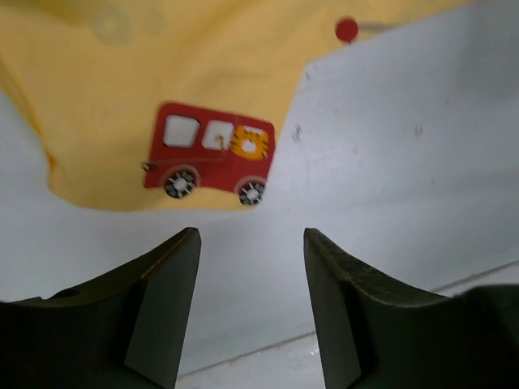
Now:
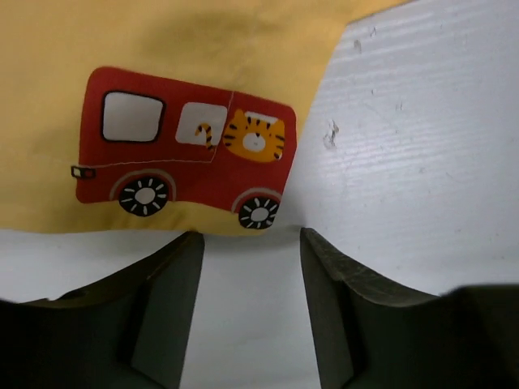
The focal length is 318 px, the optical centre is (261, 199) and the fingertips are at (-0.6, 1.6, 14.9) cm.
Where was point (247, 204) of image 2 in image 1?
[244, 187]
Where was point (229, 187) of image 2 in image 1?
[232, 176]
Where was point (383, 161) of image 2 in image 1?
[330, 147]
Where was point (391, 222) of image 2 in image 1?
[339, 187]
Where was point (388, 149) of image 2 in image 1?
[333, 139]
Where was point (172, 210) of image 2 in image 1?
[195, 193]
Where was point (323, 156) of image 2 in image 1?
[293, 146]
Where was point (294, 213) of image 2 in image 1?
[276, 189]
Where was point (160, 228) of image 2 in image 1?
[186, 206]
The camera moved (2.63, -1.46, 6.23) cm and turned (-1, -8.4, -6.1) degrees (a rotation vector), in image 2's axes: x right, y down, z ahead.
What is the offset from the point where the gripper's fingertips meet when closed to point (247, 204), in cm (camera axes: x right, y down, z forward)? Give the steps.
In image 1: (244, 187)
Lens distortion: small
Corrected for the turn = (244, 187) rotated by (1, 8.4, 6.1) degrees = (292, 182)
Disparity in x = 292 - 247 = 45 px
Pixels from centre = 292 - 261 = 31 px
Depth = (focal length × move right - pixels from centre × move ahead) / disparity = (318 × 2.63 - 31 × 6.23) / 45 = (836.34 - 193.13) / 45 = 643.21 / 45 = 14.3 cm
Right of the camera = (x - centre x) × depth / focal length = (247 - 261) × 14.3 / 318 = -0.6 cm
Down from the camera = (y - centre y) × depth / focal length = (204 - 199) × 14.3 / 318 = 0.2 cm
From the fingertips = (right, down, depth) - fingertips = (-0.6, 0.2, 14.3) - (-0.6, 1.6, 14.9) = (0.0, -1.4, -0.6) cm
Between the fingers? maybe
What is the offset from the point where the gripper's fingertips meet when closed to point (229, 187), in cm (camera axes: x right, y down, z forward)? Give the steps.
In image 1: (232, 176)
Lens distortion: small
Corrected for the turn = (232, 176) rotated by (1, 8.4, 6.1) degrees = (282, 170)
Disparity in x = 282 - 229 = 53 px
Pixels from centre = 282 - 261 = 21 px
Depth = (focal length × move right - pixels from centre × move ahead) / disparity = (318 × 2.63 - 21 × 6.23) / 53 = (836.34 - 130.83) / 53 = 705.51 / 53 = 13.3 cm
Right of the camera = (x - centre x) × depth / focal length = (229 - 261) × 13.3 / 318 = -1.3 cm
Down from the camera = (y - centre y) × depth / focal length = (187 - 199) × 13.3 / 318 = -0.5 cm
From the fingertips = (right, down, depth) - fingertips = (-1.3, -0.5, 13.3) - (-0.6, 1.6, 14.9) = (-0.7, -2.1, -1.6) cm
Between the fingers? no
